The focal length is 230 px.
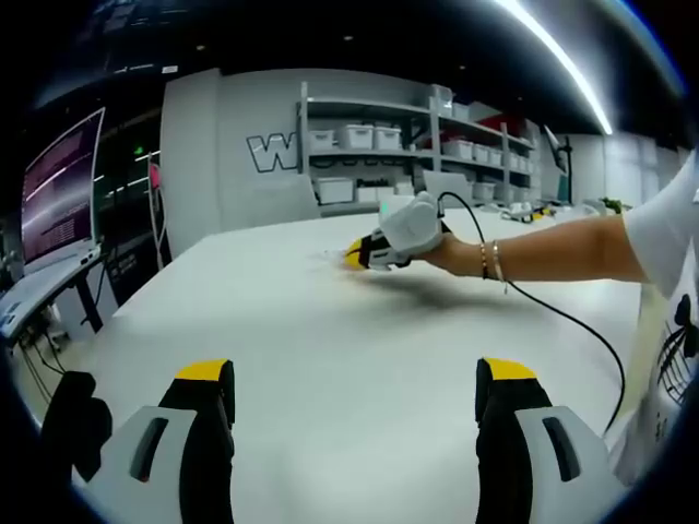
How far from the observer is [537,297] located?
28.9 centimetres

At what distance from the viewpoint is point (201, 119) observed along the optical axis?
2051 mm

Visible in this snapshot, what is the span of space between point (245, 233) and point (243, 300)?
724 mm

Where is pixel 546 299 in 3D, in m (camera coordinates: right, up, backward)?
(0.314, -0.059, -0.279)

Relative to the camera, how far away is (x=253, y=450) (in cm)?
11.5

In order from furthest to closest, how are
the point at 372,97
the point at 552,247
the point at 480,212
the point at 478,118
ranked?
1. the point at 478,118
2. the point at 372,97
3. the point at 480,212
4. the point at 552,247

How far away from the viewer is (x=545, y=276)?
232 mm

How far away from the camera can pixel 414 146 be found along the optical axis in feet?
10.079

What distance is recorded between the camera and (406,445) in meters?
0.122

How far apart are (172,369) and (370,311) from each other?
266 millimetres

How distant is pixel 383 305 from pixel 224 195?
305.7cm

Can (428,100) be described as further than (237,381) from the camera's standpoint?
Yes

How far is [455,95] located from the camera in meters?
3.307

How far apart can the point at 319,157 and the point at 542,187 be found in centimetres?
515.2

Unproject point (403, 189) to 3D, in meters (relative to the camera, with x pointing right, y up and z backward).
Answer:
(0.694, 1.044, -3.110)

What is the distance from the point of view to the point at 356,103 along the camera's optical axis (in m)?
2.281

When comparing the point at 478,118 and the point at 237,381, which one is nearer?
the point at 237,381
